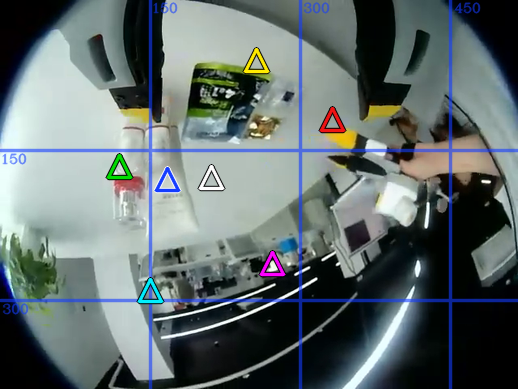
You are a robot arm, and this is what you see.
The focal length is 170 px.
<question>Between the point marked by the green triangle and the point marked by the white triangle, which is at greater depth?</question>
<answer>the point marked by the white triangle</answer>
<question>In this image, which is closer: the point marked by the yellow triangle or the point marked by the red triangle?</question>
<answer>the point marked by the yellow triangle</answer>
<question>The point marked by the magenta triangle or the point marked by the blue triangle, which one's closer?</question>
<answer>the point marked by the blue triangle</answer>
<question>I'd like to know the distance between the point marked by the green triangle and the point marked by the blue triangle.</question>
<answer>0.060 meters</answer>
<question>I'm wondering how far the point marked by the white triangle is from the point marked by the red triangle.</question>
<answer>0.347 meters</answer>
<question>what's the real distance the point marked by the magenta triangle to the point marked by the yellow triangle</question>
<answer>5.201 meters</answer>
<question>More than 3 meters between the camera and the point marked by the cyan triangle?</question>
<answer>yep</answer>
